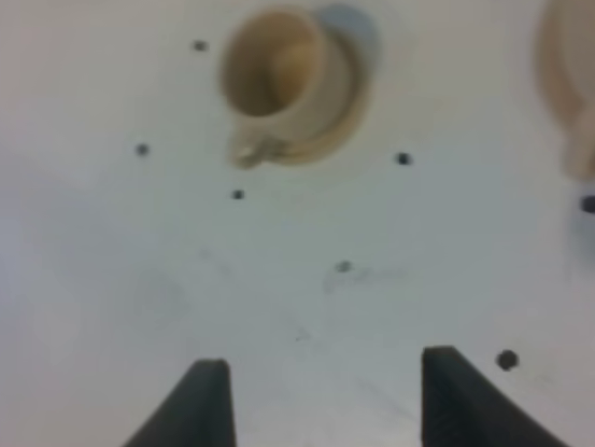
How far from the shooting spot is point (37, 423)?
37.6cm

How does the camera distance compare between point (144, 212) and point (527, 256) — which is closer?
point (527, 256)

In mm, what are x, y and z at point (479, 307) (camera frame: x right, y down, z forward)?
(80, 37, 289)

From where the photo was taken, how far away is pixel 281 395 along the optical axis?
0.32 meters

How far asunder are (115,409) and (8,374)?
0.263 ft

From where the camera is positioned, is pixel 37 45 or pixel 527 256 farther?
pixel 37 45

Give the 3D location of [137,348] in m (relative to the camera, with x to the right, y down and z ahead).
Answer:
(-0.087, 0.068, 0.357)

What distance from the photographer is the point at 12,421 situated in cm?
38.3

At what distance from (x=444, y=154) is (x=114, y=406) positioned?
21.8 centimetres

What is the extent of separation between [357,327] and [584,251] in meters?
0.10

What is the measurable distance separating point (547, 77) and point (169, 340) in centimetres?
22.7

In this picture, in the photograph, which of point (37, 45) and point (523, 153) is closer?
point (523, 153)

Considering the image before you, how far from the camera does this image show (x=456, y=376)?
102 millimetres

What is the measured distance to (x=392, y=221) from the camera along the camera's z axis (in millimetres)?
311

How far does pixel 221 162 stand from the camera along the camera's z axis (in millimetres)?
356

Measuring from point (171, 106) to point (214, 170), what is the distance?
51mm

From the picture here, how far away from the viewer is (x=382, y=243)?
0.31 meters

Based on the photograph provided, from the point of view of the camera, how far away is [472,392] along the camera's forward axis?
0.10 meters

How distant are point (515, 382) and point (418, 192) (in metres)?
0.09

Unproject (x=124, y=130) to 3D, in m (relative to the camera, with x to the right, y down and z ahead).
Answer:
(-0.102, -0.054, 0.386)

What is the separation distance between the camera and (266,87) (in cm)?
33.4
